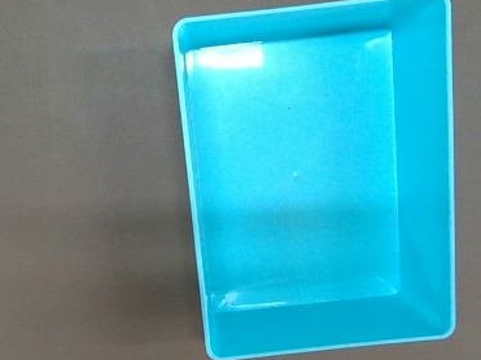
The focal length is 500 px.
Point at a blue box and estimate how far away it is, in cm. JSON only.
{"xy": [316, 108], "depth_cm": 54.0}
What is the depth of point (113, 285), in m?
0.575
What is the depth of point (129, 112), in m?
0.543
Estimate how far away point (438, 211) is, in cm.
47.7
